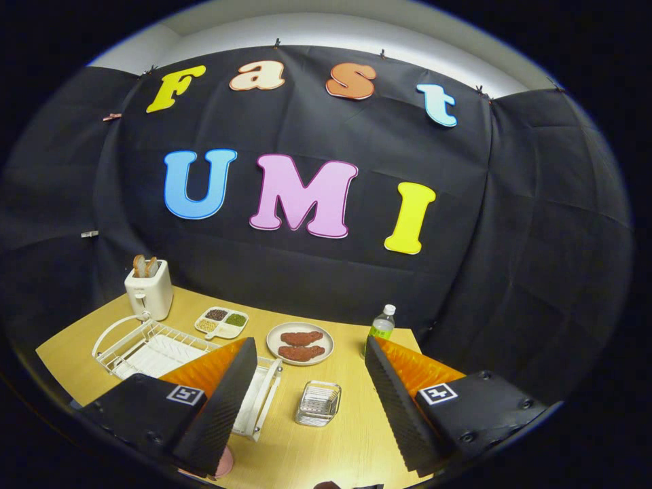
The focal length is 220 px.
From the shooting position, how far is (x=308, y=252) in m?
0.776

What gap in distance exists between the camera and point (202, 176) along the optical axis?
2.250 feet

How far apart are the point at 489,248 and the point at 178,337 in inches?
44.88

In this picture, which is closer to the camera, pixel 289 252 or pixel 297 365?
pixel 297 365

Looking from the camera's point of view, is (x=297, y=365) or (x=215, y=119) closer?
(x=297, y=365)

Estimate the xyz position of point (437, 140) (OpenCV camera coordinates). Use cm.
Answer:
(43.0, -46.0, 68.6)

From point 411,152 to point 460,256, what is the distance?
0.509 meters

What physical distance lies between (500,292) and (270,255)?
90.0 cm

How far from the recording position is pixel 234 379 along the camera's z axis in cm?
8.5

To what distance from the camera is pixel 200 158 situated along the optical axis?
0.665 metres

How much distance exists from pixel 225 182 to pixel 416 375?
0.799 m

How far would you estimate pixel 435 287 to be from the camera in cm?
83.6

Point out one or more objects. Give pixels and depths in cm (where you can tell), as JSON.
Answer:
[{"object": "white dish rack", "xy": [147, 346], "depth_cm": 38.5}, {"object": "wooden worktop", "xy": [343, 421]}, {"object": "small clear wire basket", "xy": [318, 404]}]

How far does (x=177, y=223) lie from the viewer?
0.727 m

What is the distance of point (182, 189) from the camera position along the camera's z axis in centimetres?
69.1

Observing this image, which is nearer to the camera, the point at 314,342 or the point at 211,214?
the point at 314,342

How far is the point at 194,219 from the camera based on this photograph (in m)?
0.728

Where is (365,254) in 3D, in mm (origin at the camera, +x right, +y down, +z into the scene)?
(139, 40, 784)
